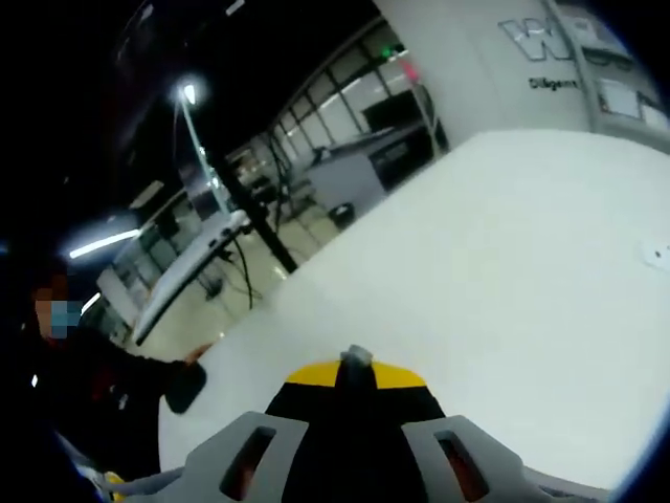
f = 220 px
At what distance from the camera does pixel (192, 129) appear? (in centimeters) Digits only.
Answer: 21.2
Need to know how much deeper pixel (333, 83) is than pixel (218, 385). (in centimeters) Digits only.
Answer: 282.8
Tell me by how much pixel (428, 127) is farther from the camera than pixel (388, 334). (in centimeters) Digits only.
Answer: 174.1
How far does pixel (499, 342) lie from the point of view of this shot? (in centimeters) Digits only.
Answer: 12.8
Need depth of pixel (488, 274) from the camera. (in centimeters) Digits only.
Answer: 18.2
